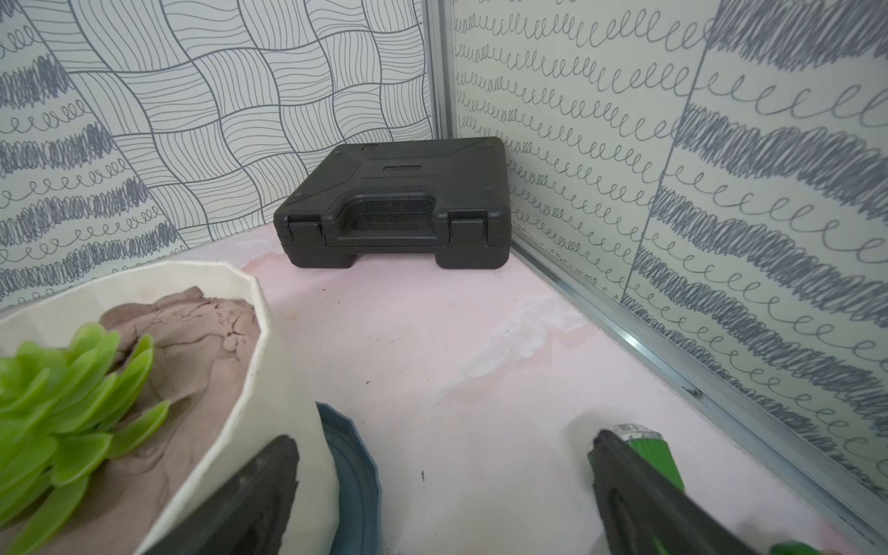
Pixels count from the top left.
Input: How far are the pincers' tips from the black case located at <399, 201>? A rough figure will do.
Output: Around 248 millimetres.
